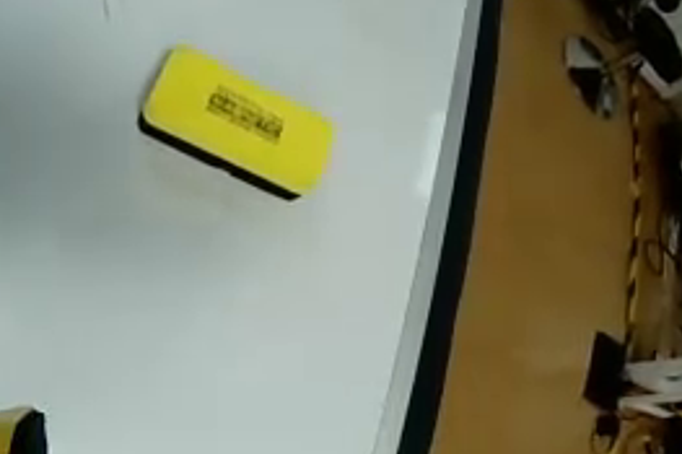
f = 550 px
From end to end, how long is the yellow eraser at (206,110)? Use centimeters. Digits only.
10.7

